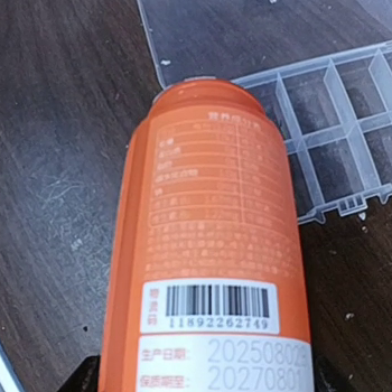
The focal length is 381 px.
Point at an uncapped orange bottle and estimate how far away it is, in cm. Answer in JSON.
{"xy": [211, 276], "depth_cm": 7.3}
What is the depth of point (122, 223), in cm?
9.3
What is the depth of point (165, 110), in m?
0.107
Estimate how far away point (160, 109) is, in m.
0.111
